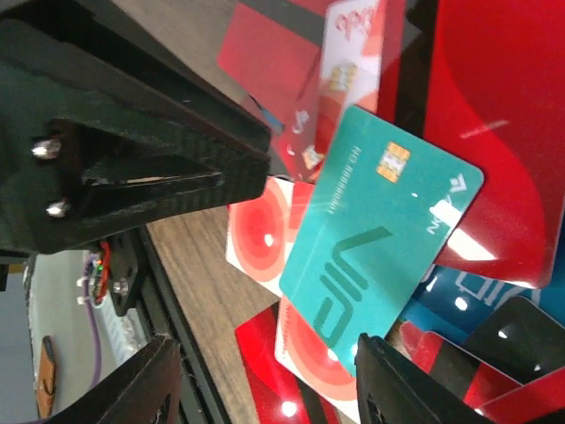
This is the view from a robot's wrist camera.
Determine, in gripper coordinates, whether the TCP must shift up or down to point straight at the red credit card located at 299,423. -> down
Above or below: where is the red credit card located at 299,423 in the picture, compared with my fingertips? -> Below.
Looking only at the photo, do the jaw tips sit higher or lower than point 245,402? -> Higher.
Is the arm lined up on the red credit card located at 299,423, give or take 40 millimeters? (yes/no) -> No.
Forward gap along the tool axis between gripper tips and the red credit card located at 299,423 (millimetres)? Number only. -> 39
